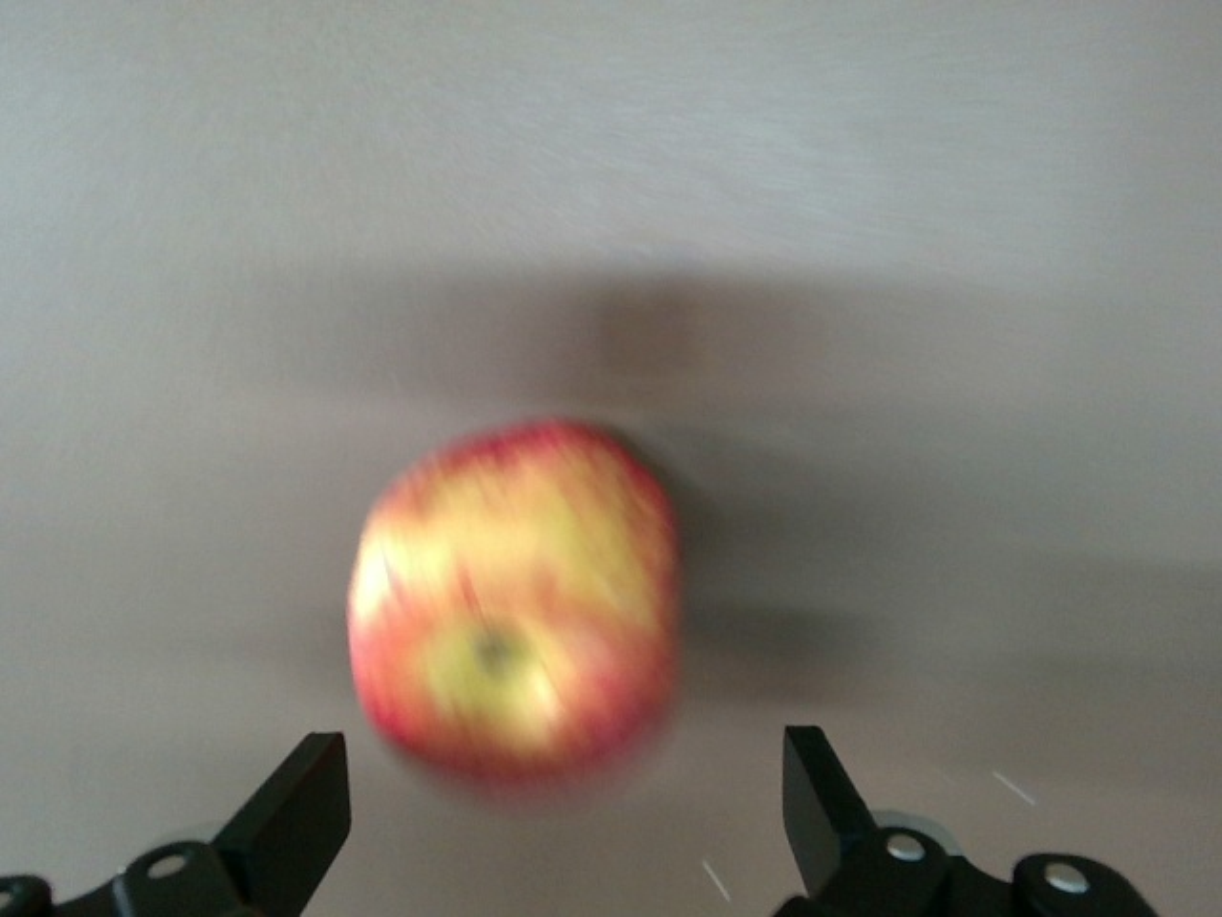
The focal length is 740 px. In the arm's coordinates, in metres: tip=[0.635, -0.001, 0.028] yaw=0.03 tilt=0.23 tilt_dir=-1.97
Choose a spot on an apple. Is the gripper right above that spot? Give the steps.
Apple: at (514, 597)
Where the gripper would land: (570, 746)
Offset right in the image ≈ -0.005 m
Offset up in the image ≈ 0.048 m
Image right, in the arm's axes = (cos(yaw), sin(yaw)) = (cos(0.03), sin(0.03)) = (1.000, 0.030)
Image up, in the arm's axes = (-sin(yaw), cos(yaw)) = (-0.030, 1.000)
Move = offset right · image right + offset up · image up = -0.005 · (1.000, 0.030) + 0.048 · (-0.030, 1.000) = (-0.006, 0.048) m
Target = tip + move = (0.635, -0.001) + (-0.006, 0.048) = (0.629, 0.047) m
Length of the move = √((-0.006)² + 0.048²) = 0.048 m
Lined up (within 0.02 m)? 0.048 ≥ 0.02, so no
